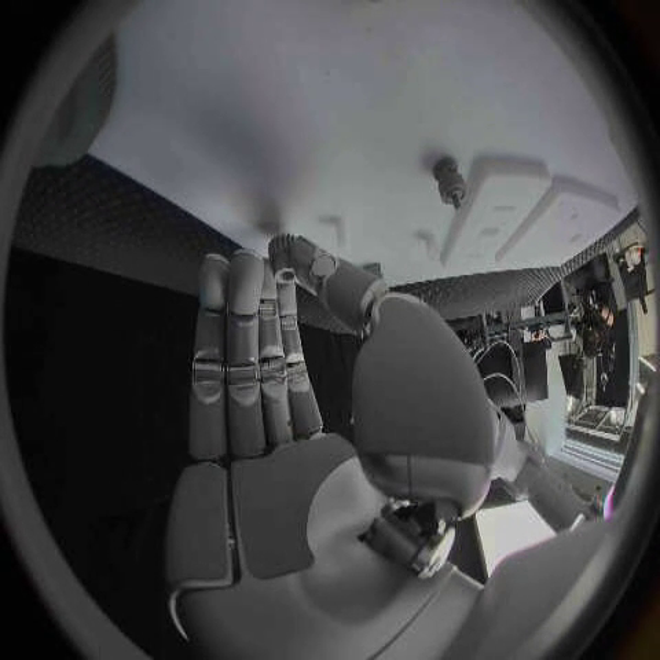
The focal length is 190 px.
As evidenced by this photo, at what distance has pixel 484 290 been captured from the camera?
0.867ft

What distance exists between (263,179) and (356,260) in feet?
0.360

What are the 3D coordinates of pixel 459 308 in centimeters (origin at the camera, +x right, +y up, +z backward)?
(34.4, 4.3, -39.6)

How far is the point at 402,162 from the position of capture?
0.237 feet

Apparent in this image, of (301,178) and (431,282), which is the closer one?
(301,178)

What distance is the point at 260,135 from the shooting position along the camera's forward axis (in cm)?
5.7

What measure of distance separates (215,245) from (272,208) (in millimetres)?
62

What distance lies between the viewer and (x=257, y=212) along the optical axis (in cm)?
10.0

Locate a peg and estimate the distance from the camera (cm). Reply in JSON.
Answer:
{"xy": [448, 172], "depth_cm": 6.6}

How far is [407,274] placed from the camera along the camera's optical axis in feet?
0.666

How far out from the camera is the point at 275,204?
0.097 meters

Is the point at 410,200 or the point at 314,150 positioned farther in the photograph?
the point at 410,200

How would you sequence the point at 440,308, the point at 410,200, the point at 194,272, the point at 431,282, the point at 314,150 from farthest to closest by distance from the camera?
the point at 440,308 > the point at 431,282 > the point at 194,272 > the point at 410,200 > the point at 314,150

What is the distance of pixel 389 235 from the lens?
132mm

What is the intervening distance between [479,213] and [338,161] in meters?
0.097

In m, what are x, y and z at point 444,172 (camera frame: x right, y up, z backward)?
(0.059, 0.062, -0.067)

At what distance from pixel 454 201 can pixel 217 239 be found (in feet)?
0.500

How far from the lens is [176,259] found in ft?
0.425
